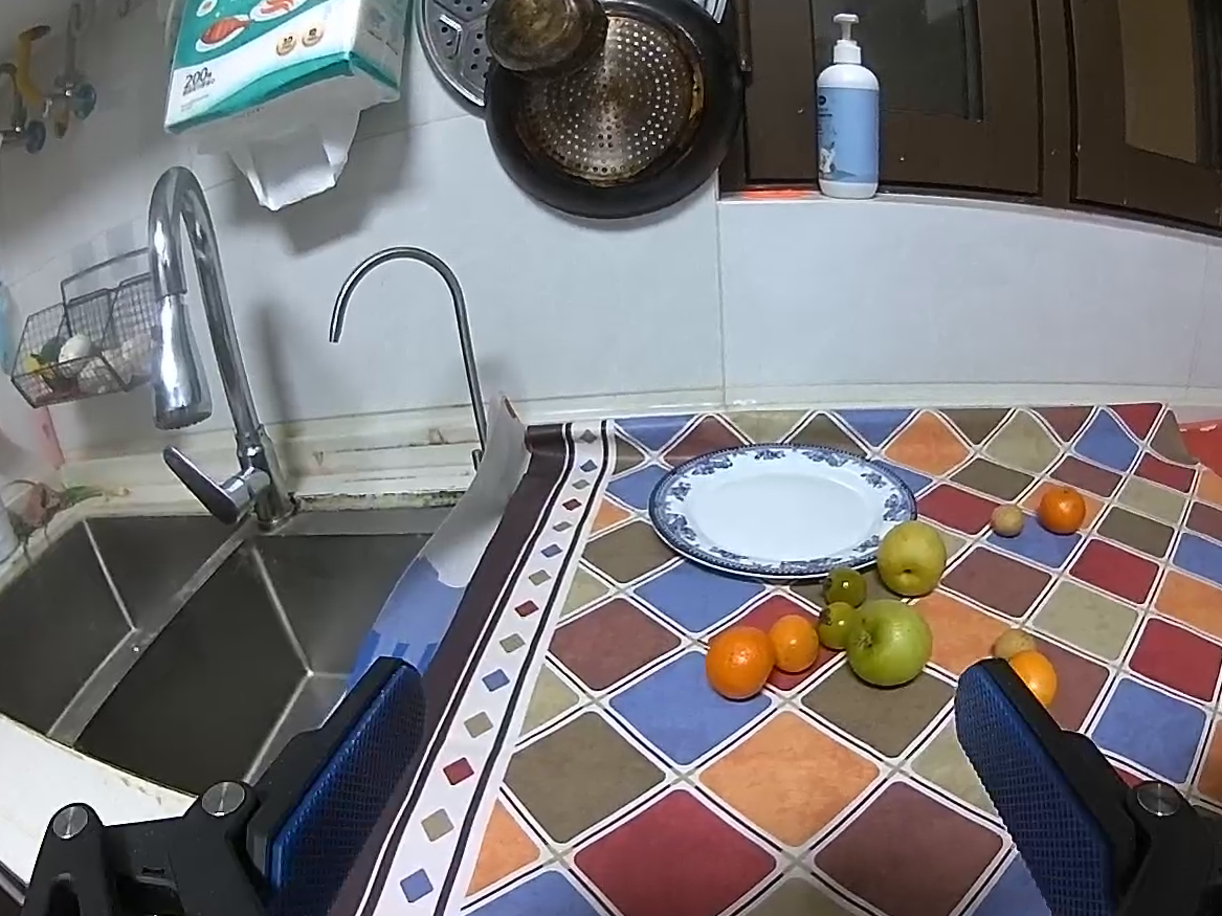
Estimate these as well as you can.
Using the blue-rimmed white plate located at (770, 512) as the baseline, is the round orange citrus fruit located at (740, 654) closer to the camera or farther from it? Closer
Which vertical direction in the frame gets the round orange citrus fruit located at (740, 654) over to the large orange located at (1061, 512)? Up
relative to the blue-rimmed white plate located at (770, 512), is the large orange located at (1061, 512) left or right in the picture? Right
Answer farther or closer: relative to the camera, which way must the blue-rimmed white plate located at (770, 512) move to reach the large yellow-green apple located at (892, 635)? Closer
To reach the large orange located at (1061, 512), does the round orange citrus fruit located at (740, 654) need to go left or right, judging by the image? Right
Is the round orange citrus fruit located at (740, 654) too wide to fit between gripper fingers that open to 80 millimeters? No
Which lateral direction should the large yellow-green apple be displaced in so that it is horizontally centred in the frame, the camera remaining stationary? Left
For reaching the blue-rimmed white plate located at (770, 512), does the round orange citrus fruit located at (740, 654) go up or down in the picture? Up
